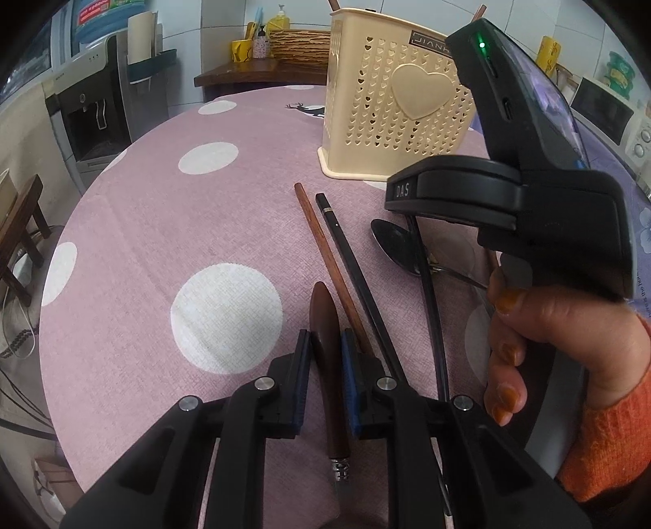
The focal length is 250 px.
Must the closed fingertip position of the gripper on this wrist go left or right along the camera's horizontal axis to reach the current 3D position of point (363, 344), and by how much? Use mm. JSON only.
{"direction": "right", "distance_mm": 20}

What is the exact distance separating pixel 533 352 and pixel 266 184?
21.6 centimetres

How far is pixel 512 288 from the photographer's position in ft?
0.26

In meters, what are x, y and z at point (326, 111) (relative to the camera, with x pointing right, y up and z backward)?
(0.000, 0.149, -0.195)

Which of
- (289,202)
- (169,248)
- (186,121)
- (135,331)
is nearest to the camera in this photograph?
(135,331)

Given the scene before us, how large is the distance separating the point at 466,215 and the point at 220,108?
421 millimetres

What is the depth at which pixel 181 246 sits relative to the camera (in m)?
0.15

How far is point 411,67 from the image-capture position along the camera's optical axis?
128mm

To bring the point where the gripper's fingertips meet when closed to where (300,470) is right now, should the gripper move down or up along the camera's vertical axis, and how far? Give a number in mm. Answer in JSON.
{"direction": "down", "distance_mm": 57}

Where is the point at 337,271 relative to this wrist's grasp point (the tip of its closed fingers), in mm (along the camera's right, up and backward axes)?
(7, 36, -23)

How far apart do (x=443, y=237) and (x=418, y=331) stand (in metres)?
0.09

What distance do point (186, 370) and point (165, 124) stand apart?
38.0 cm

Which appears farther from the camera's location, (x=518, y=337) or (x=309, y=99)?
(x=309, y=99)

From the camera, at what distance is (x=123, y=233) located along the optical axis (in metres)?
0.15

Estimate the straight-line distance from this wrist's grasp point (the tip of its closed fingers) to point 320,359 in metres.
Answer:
0.02

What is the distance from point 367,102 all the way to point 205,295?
0.584 ft

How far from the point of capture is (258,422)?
61mm

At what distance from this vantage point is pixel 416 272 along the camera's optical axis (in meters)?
0.16

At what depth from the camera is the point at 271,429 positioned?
6.4 centimetres

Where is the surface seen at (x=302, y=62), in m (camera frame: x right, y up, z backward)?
(-0.074, 0.645, -0.561)

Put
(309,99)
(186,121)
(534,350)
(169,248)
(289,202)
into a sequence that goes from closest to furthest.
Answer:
(534,350) < (169,248) < (289,202) < (186,121) < (309,99)

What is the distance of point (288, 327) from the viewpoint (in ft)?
0.43

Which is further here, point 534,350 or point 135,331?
point 135,331

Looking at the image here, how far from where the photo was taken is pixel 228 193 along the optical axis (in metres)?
0.19

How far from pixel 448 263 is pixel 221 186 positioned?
0.649ft

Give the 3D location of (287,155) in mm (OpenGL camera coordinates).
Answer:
(-40, 120, -234)

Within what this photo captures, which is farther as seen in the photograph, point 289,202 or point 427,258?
point 289,202
